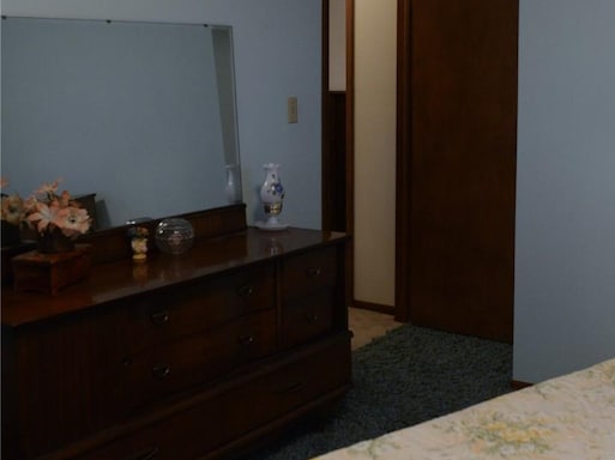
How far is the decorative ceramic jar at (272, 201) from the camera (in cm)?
383.8
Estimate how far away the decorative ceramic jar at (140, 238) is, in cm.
322.3
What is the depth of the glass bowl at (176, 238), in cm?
328.3
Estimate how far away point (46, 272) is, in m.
2.732
